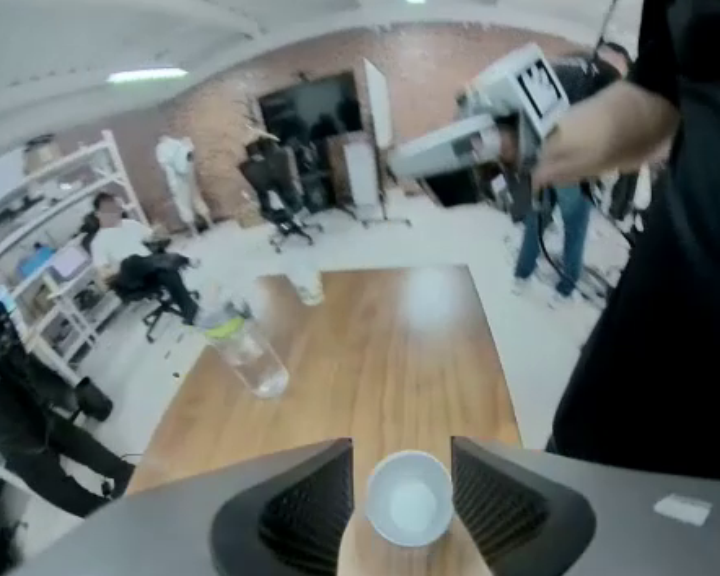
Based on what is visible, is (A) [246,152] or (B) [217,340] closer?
(B) [217,340]

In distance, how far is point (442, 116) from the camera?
2804 mm

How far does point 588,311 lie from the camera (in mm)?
1215

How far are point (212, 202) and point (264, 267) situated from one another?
2.839 metres

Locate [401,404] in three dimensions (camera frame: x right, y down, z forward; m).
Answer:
(0.056, 0.167, 0.321)

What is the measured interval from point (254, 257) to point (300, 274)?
2.441 metres

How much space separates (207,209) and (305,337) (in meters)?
4.604

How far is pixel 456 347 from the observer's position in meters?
0.386

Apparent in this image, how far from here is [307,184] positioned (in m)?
3.266

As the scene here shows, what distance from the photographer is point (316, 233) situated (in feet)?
9.529

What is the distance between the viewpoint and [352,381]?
14.56 inches

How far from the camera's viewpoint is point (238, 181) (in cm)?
391.0

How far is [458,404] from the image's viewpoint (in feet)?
0.986

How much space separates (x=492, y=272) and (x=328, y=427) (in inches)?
72.25

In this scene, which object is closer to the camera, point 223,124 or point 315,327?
point 315,327

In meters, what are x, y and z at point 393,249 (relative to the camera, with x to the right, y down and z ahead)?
(0.307, -0.364, 2.277)

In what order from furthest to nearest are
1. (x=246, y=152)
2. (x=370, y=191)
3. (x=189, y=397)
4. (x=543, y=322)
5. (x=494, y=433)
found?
(x=370, y=191) → (x=246, y=152) → (x=543, y=322) → (x=189, y=397) → (x=494, y=433)

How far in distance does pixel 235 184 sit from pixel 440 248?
3.664 meters

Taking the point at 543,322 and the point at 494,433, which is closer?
the point at 494,433

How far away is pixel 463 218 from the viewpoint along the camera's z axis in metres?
2.668

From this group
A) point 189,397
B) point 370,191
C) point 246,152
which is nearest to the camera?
point 189,397

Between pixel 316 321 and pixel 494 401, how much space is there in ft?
1.197

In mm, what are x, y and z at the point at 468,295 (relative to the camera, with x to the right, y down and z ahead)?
(230, 13, 489)
